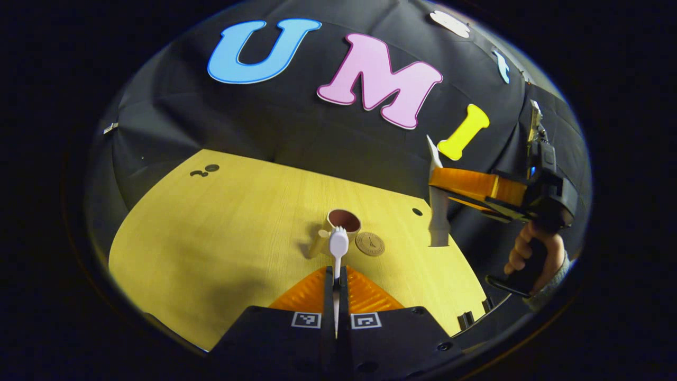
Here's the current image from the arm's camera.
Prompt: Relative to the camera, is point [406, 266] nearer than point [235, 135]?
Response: yes

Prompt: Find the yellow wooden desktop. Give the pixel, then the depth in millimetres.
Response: [211, 238], 282 millimetres

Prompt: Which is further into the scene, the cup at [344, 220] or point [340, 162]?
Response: point [340, 162]

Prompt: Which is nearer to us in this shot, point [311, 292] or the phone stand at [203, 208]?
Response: phone stand not visible

